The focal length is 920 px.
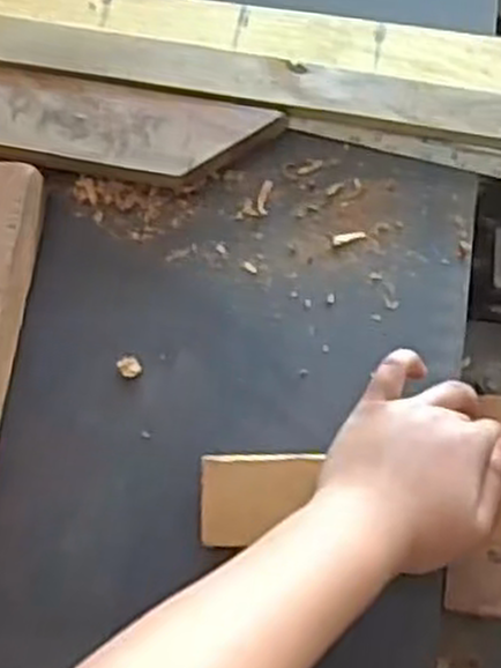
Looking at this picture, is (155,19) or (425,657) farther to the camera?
(155,19)

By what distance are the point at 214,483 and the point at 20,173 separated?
0.750 ft

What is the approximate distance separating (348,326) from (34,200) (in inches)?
8.50

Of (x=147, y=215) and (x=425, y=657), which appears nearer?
(x=425, y=657)

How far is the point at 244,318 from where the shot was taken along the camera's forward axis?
1.985 feet

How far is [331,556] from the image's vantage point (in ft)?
1.441

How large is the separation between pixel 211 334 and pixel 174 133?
13.7 cm

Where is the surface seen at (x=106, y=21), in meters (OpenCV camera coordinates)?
(-0.102, -0.222, 0.652)

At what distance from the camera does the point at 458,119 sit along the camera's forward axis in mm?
600

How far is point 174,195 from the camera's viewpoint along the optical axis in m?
0.627

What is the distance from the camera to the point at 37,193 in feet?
1.981

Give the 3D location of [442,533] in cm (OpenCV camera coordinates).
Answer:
(10.3, 10.5, 49.8)

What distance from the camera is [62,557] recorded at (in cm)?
57.6

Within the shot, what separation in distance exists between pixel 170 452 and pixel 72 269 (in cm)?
13.7

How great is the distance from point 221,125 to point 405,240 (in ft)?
0.481

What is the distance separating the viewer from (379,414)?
52.9cm

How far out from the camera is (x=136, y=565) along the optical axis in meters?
0.577

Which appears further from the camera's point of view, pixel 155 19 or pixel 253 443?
pixel 155 19

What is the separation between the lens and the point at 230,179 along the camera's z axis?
24.84 inches

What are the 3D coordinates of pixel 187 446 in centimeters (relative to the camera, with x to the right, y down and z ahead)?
(-3.8, 6.8, 59.2)

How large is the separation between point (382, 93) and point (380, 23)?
6.8cm
